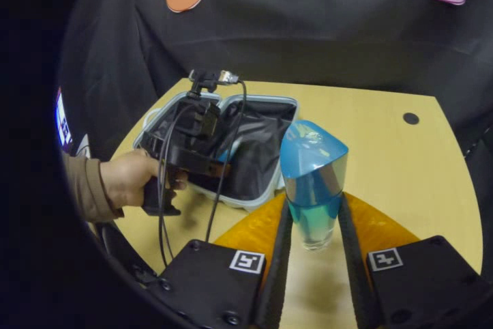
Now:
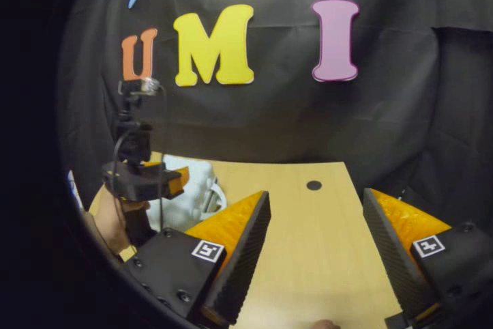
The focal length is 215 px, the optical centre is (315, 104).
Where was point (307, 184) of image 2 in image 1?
[404, 116]
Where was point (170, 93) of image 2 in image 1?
[232, 2]
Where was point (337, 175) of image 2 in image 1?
[434, 111]
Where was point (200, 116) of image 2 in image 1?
[273, 28]
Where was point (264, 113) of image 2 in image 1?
[358, 26]
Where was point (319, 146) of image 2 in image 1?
[413, 73]
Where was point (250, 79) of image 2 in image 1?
out of view
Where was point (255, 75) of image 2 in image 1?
out of view
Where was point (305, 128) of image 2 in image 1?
[403, 50]
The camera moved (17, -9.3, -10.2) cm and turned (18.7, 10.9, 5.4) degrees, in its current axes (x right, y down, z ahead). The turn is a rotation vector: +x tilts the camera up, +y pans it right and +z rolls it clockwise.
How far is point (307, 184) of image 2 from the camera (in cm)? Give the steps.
In image 1: (404, 116)
Lens distortion: too large to triangulate
Estimated depth ≈ 66.5 cm
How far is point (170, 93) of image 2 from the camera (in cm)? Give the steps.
In image 1: (232, 2)
Lens distortion: too large to triangulate
Estimated depth ≈ 73.8 cm
